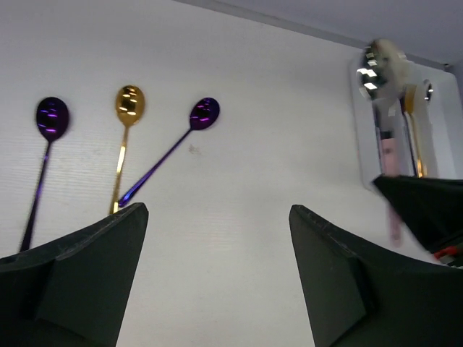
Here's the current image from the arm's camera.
Distance from the fingertips to the dark purple spoon located at (205, 112): 29.6 centimeters.
Distance from the fingertips to the gold spoon located at (131, 97): 29.6 centimeters.
